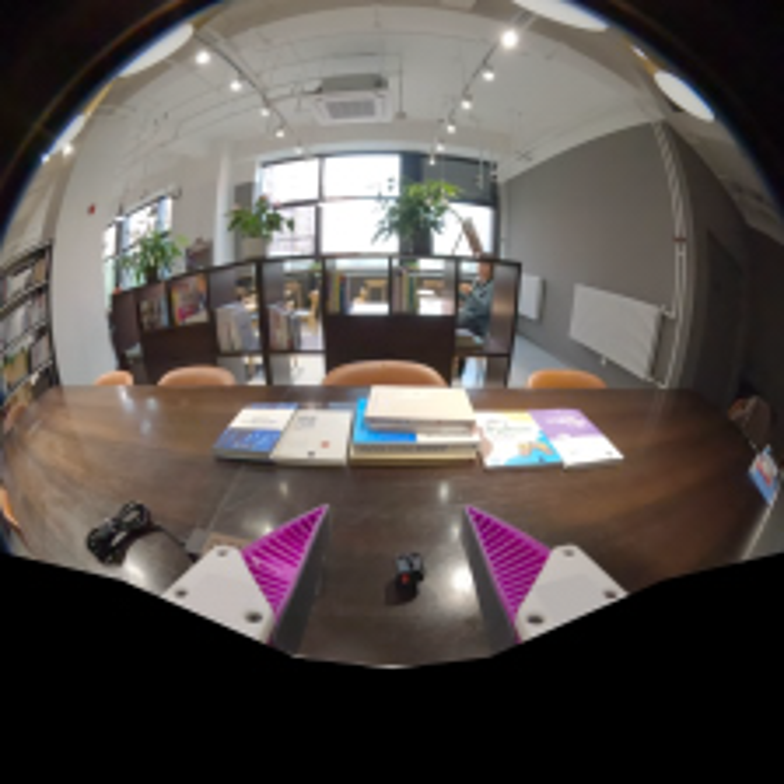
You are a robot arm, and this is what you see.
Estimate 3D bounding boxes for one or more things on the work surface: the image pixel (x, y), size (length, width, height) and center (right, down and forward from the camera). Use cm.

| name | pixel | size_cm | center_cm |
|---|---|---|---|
| small black object | [407, 568] | [3.6, 3.3, 5.4] | [2.2, 25.1, 36.1] |

